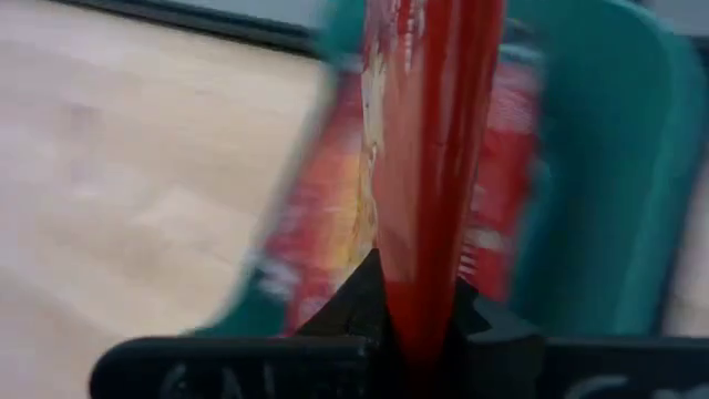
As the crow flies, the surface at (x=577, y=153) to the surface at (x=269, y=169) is 242mm.
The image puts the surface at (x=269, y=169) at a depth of 329mm.
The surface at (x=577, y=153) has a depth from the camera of 221mm.
